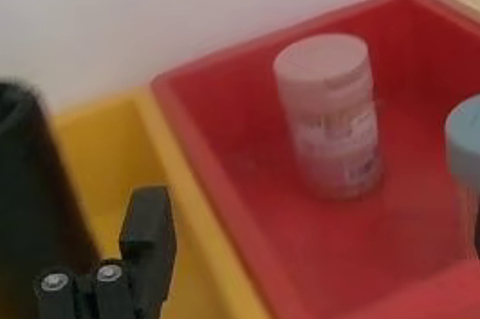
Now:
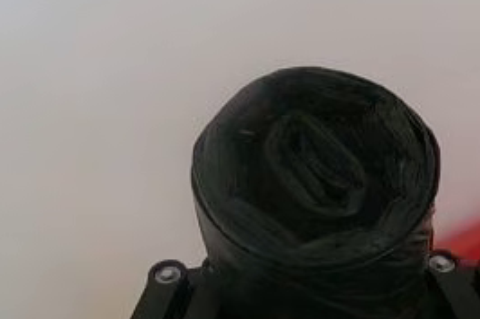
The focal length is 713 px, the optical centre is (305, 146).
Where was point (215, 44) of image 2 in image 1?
out of view
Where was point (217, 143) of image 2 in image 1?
moved
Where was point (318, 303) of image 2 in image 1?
on the gripper
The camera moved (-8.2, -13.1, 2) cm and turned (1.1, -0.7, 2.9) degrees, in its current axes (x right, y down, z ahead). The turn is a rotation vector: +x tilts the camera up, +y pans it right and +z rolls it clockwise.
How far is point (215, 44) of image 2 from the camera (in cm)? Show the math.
Match in image 1: out of view, so can't triangulate
Depth ≈ 34.5 cm
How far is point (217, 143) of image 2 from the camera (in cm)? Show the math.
Match in image 1: it moved, so can't triangulate
Depth ≈ 13.2 cm
